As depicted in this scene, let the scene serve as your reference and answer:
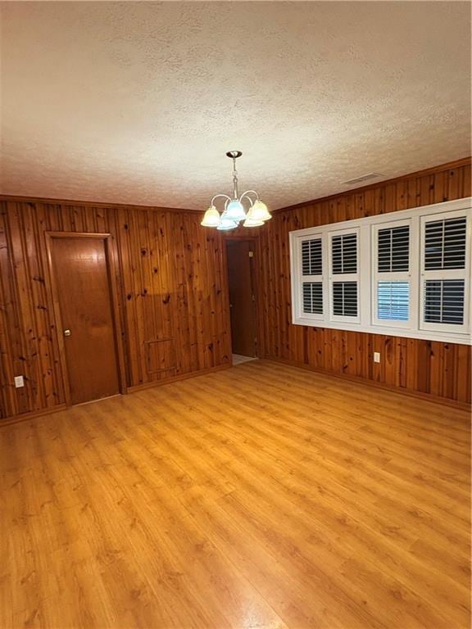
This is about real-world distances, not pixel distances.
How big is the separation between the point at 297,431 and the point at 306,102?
2.68 meters

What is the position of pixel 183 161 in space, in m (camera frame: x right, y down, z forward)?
(-0.45, -1.29, 2.84)

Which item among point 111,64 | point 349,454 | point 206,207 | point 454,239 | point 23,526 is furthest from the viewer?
point 206,207

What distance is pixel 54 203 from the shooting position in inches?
154

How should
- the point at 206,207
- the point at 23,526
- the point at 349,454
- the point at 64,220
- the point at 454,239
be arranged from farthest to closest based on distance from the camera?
the point at 206,207
the point at 64,220
the point at 454,239
the point at 349,454
the point at 23,526

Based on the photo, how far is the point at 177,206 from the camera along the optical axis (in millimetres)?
4625

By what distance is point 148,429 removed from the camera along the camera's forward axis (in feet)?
11.3

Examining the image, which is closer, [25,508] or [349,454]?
[25,508]

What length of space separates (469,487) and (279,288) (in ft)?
12.2

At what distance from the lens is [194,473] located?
263cm

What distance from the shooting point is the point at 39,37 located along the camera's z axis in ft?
4.45

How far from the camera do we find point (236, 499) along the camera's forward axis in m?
2.31

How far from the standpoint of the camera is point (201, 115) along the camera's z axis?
2.04 m

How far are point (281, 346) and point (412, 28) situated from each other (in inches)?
180

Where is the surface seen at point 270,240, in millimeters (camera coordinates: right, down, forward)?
(559, -1218, 5543)

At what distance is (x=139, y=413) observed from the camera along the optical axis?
388cm

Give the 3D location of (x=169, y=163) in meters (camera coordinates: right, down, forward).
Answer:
(-0.57, -1.29, 2.88)

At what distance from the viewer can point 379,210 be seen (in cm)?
398

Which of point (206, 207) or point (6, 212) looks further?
point (206, 207)

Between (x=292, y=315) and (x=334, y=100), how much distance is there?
11.9 ft

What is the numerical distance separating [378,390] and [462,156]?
2.64 metres

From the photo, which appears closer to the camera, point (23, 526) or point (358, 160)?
point (23, 526)

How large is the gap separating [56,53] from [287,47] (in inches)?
39.5
